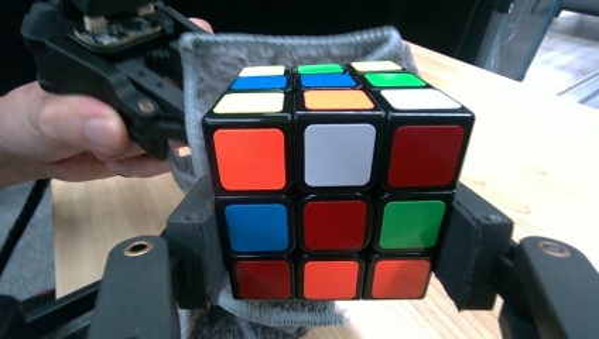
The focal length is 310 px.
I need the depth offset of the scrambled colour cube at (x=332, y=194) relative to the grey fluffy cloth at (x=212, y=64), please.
-5.4 cm.
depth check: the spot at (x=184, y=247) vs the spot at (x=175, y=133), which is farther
The spot at (x=175, y=133).
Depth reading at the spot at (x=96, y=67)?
12.2 cm.
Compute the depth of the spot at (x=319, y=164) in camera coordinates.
7.3 cm.
